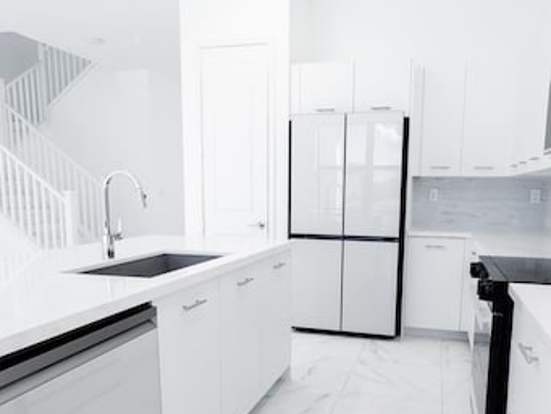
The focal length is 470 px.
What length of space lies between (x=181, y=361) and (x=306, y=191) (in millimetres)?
2219

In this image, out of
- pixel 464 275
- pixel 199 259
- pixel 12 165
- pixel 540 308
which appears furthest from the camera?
pixel 12 165

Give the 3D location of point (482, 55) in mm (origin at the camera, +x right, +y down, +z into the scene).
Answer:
(1659, -1189, 3800)

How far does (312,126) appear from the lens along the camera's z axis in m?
3.61

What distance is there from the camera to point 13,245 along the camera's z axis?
534 centimetres

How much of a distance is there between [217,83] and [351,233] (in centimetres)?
158

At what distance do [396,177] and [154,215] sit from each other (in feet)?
14.9

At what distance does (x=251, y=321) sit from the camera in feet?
7.16

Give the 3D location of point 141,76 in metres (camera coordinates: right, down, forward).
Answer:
(-1.87, -1.80, 7.09)

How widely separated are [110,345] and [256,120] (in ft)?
9.12

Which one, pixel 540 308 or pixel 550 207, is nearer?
pixel 540 308

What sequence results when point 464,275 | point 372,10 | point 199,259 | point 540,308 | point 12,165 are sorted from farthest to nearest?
point 12,165 > point 372,10 > point 464,275 > point 199,259 > point 540,308

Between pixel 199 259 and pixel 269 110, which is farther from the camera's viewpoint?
pixel 269 110

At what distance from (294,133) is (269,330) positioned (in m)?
1.72

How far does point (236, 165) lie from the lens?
3850 millimetres

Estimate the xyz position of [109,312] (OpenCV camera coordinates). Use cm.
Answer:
(-42, 28, 122)

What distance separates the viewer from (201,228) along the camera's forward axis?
3995 millimetres

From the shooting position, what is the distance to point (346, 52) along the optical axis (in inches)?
163

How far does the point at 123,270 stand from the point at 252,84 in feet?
7.11

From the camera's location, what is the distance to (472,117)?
3.60 meters

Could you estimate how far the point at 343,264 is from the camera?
3.57 m

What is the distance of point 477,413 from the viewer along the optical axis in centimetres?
180

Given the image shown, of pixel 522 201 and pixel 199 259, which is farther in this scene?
pixel 522 201
